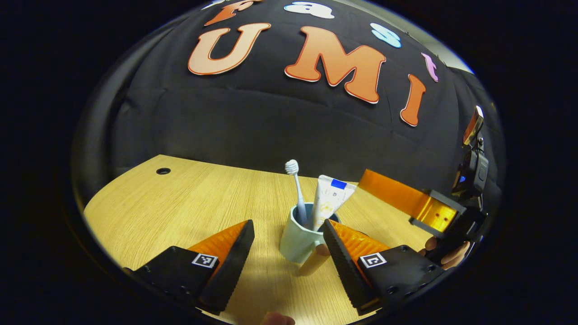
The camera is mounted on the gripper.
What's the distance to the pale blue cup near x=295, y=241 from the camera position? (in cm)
19 centimeters
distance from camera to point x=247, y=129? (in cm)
47 centimeters
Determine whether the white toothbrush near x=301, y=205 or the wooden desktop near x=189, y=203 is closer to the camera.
the white toothbrush
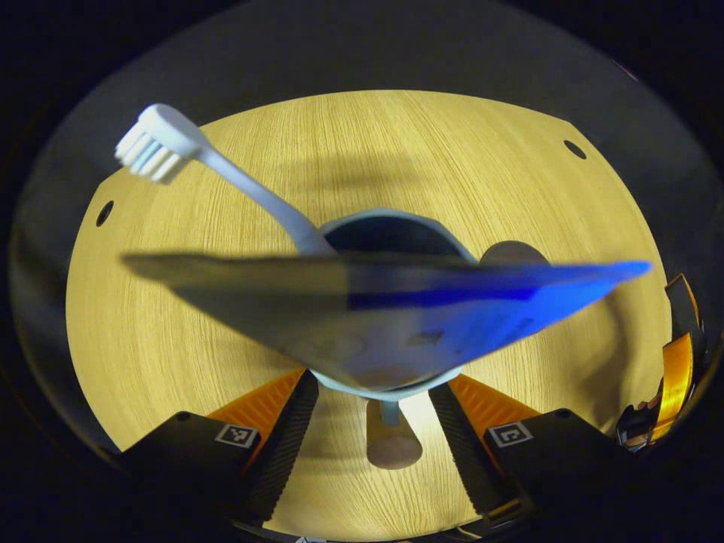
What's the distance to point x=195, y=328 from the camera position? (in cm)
24 centimeters
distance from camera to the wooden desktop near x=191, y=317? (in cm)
24 centimeters
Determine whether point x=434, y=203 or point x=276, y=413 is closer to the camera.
point x=276, y=413
